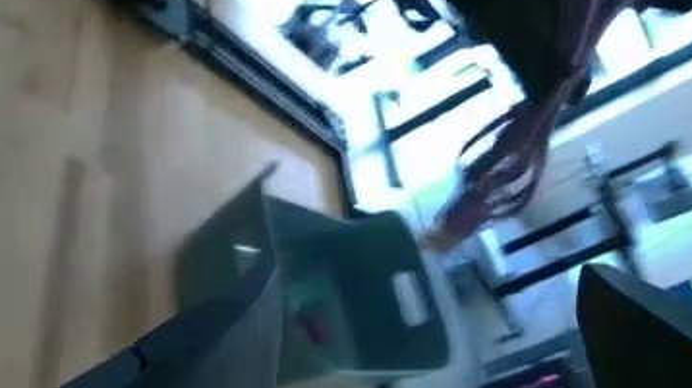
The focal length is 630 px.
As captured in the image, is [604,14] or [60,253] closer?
[604,14]

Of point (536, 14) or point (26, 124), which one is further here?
point (26, 124)

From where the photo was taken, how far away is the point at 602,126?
4436mm

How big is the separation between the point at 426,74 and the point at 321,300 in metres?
3.319

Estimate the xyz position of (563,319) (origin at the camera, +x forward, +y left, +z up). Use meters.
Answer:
(3.690, -1.306, -0.752)

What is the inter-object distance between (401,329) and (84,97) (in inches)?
15.51

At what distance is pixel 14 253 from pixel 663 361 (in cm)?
43.9

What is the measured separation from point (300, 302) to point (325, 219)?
95mm

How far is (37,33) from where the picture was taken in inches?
21.20

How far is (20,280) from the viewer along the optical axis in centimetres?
42.5

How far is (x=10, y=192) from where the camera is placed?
0.450 meters

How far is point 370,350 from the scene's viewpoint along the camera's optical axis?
2.292 feet

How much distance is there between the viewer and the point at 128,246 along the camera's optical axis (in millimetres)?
517

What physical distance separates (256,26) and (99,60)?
322 millimetres

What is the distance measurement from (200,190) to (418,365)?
0.948 feet

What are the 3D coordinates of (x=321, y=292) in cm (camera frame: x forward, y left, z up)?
(71.4, 2.6, -11.1)

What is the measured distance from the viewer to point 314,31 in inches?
125.79

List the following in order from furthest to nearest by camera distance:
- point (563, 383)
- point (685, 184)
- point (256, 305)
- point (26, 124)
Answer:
point (685, 184)
point (563, 383)
point (26, 124)
point (256, 305)

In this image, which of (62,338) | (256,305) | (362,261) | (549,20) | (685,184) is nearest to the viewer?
(256,305)

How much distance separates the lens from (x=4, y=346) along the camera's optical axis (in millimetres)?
397

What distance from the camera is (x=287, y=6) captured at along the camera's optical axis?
3076 mm

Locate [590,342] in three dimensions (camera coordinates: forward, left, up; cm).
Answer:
(9.9, -3.9, -2.4)

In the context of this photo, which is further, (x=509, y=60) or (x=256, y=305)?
(x=509, y=60)
